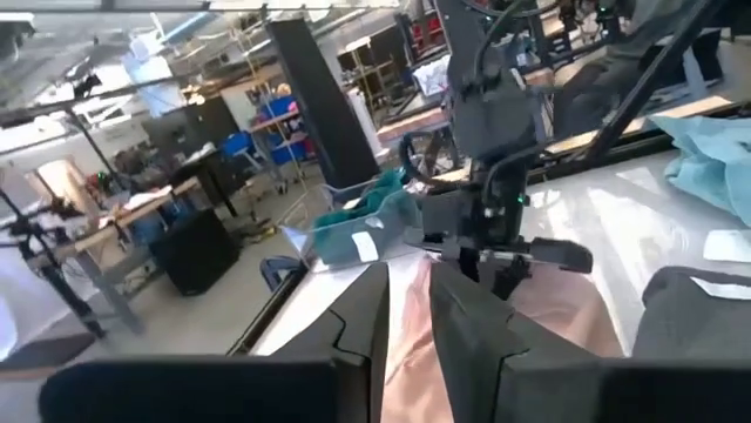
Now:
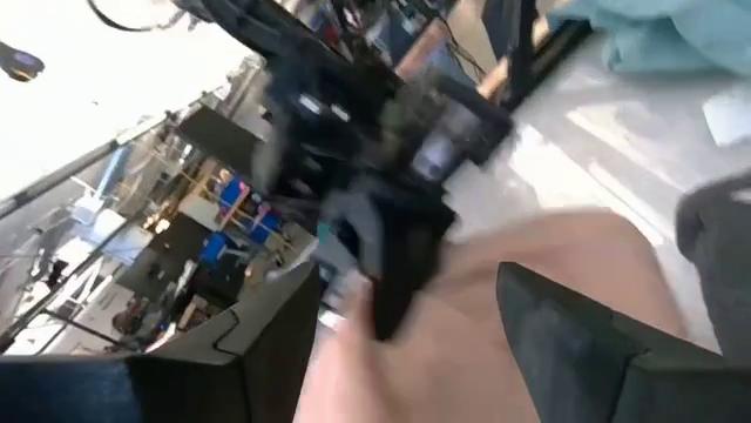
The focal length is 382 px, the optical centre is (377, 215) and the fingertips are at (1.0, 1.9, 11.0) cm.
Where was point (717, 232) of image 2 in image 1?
[672, 291]
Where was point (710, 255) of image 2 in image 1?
[659, 302]
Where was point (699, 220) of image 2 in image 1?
[665, 282]
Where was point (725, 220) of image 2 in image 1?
[679, 287]
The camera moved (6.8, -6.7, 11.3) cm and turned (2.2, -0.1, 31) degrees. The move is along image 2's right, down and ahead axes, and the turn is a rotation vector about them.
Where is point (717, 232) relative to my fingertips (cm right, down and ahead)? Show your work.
In image 1: (672, 291)
Lens distortion: small
With the camera's turn undone = (672, 291) rotated by (-2.2, 0.1, -31) degrees = (674, 142)
Parallax in y = 142 - 232 = -90 px
Pixels from centre = 142 - 215 = -73 px
Depth = (focal length · move down - pixels from centre · move ahead) / parallax = (382 · (-6.7) - (-73) · 11.3) / (-90) = (-2559.4 - (-824.9)) / (-90) = -1734.5 / (-90) = 19.3 cm
Right of the camera ≈ 17.4 cm
Down from the camera ≈ 0.9 cm
Offset = (right, down, depth) - fingertips = (17.4, 0.9, 19.3) - (1.0, 1.9, 11.0) = (16.4, -1.0, 8.3) cm
Between the fingers? no
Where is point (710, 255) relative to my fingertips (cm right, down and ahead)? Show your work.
In image 1: (659, 302)
Lens distortion: small
With the camera's turn undone = (659, 302) rotated by (-2.2, 0.1, -31) degrees = (669, 158)
Parallax in y = 158 - 255 = -97 px
Pixels from centre = 158 - 215 = -57 px
Depth = (focal length · move down - pixels from centre · move ahead) / parallax = (382 · (-6.7) - (-57) · 11.3) / (-97) = (-2559.4 - (-644.1)) / (-97) = -1915.3 / (-97) = 19.7 cm
Right of the camera ≈ 17.4 cm
Down from the camera ≈ 2.1 cm
Offset = (right, down, depth) - fingertips = (17.4, 2.1, 19.7) - (1.0, 1.9, 11.0) = (16.4, 0.2, 8.7) cm
Between the fingers? no
